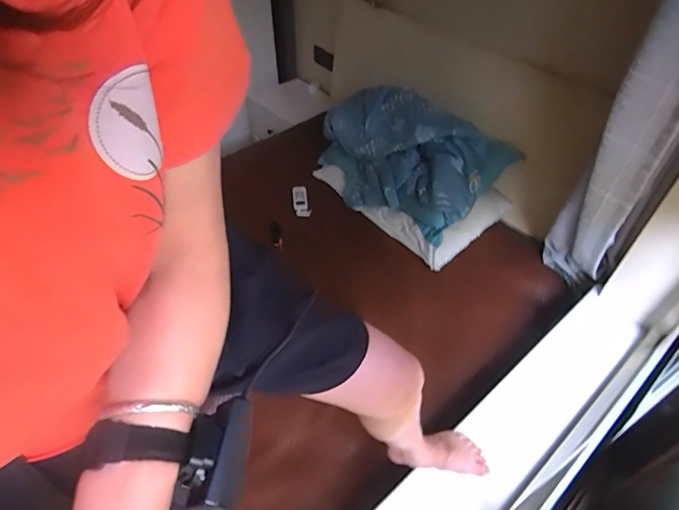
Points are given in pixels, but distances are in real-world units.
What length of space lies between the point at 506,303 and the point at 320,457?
35.77 inches

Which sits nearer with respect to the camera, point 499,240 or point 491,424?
point 491,424

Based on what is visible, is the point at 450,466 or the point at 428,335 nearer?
the point at 450,466

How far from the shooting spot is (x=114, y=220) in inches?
8.43

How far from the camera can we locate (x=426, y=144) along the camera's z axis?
1.621 metres

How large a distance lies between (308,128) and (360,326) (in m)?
1.615

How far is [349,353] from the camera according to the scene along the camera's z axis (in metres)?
0.568

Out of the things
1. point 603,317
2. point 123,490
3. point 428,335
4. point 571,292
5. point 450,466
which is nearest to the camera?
point 123,490

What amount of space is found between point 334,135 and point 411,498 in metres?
1.444

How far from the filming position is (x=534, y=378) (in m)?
1.453

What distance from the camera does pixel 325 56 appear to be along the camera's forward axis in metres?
2.541

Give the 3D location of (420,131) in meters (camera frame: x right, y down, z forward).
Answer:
(0.303, -0.456, 1.622)

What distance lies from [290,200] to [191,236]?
1623 mm

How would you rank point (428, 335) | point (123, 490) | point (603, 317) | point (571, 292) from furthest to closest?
1. point (428, 335)
2. point (571, 292)
3. point (603, 317)
4. point (123, 490)

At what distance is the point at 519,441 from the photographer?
141.1 centimetres

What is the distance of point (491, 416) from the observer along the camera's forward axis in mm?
1428

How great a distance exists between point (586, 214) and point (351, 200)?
0.916 m

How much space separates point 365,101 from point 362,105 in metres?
0.023

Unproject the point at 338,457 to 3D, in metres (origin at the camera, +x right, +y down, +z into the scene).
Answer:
(-0.001, 0.535, 1.165)

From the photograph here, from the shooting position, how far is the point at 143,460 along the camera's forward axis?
269mm

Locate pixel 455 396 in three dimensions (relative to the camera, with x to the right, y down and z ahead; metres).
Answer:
(0.416, 0.505, 1.558)

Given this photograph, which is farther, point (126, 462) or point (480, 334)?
point (480, 334)

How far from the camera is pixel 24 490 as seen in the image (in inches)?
44.74
